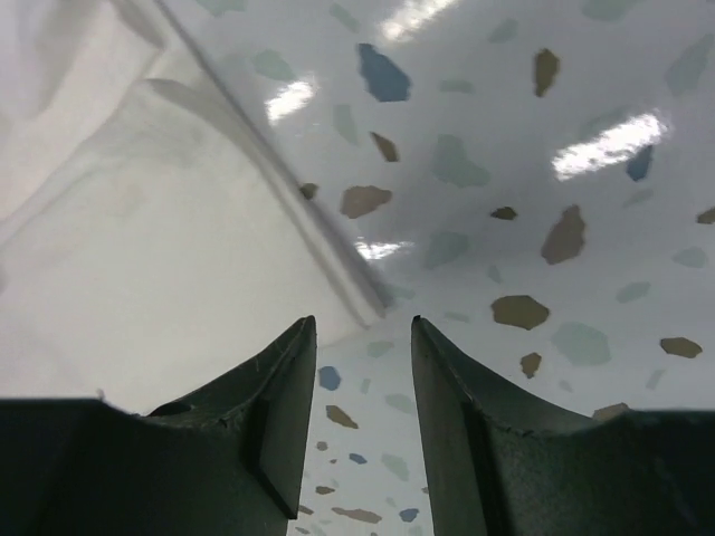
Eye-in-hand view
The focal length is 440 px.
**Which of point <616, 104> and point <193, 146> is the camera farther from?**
Point <193, 146>

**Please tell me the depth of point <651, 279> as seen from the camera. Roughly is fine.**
15 cm

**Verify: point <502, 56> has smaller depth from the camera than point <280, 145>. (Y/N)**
Y

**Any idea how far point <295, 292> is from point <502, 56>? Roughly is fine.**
12 cm

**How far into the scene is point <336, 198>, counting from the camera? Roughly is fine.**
17 cm

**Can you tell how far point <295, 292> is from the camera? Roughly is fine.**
19 cm

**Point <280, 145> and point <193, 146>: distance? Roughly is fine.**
4 cm

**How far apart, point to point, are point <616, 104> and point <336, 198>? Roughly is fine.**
10 cm

